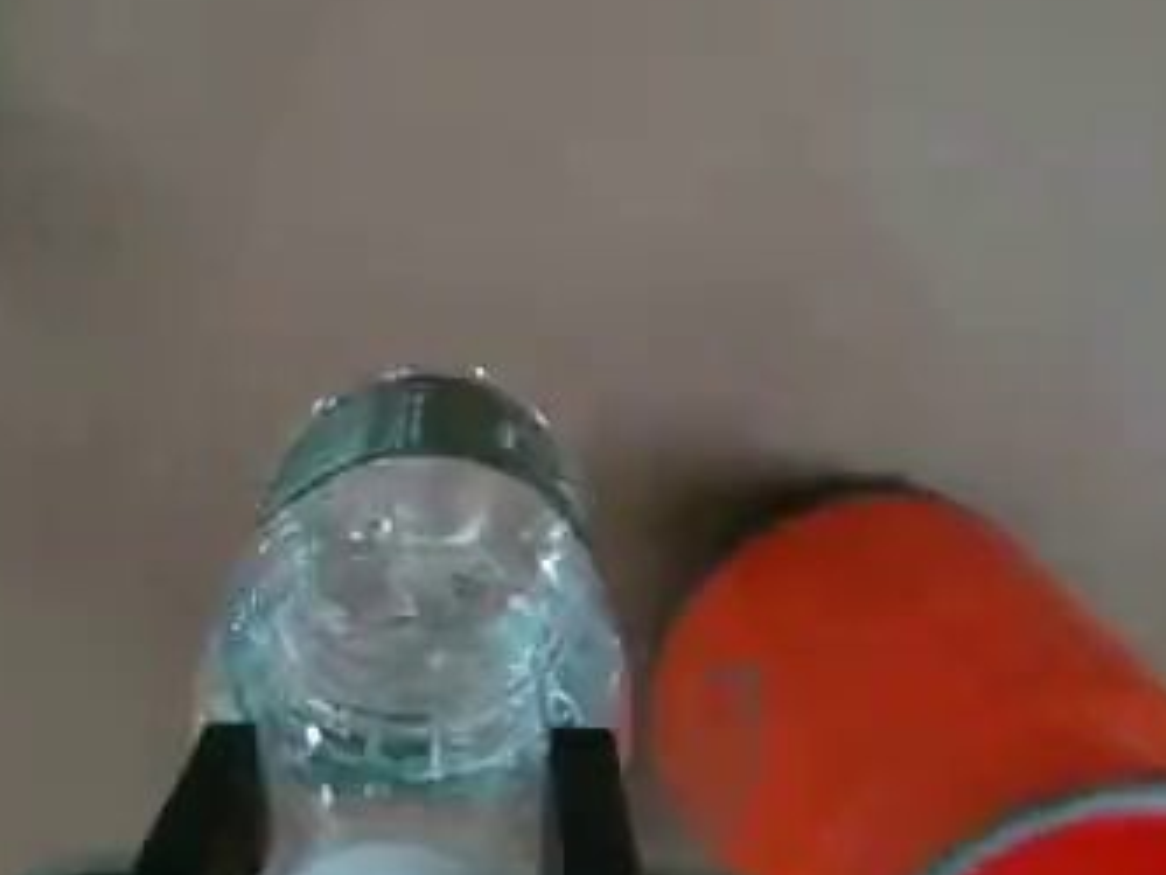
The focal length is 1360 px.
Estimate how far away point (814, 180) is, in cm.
52.7
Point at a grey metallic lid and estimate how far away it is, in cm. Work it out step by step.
Location: (414, 414)
Edge pixels: (296, 441), (561, 455)
Size in pixels = √((561 - 296)² + (455 - 441)²) = 265 px
True size ≈ 4.1 cm
Distance = focal length × true size / size in pixels = 1360 × 4.1 / 265 = 21.0 cm
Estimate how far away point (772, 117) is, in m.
0.519
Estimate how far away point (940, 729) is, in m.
0.406
